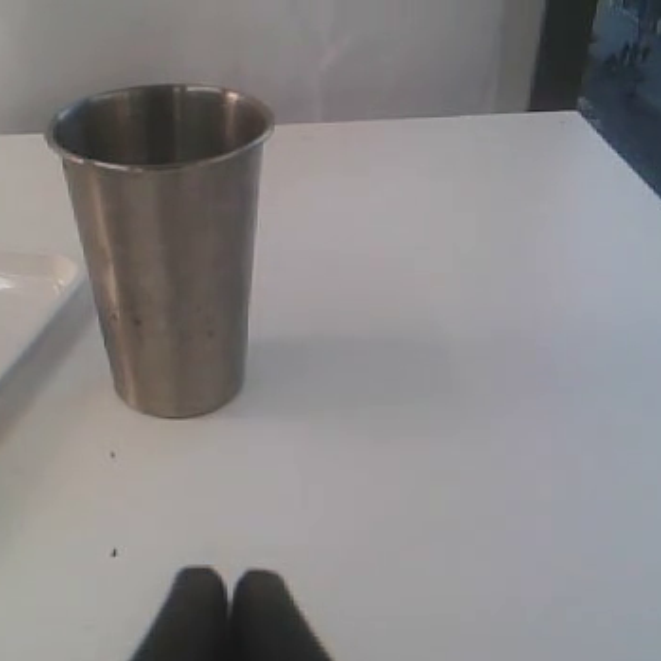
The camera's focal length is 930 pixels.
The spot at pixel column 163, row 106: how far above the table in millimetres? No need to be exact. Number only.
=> 120
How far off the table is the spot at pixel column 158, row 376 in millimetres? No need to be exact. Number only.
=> 26
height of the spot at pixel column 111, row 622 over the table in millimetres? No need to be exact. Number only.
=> 0
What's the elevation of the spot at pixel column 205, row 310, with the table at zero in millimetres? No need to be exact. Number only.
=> 59
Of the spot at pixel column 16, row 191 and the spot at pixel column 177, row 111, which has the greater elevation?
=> spot at pixel column 177, row 111
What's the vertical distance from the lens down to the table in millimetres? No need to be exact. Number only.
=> 244
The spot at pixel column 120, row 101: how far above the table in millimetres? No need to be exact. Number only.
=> 123
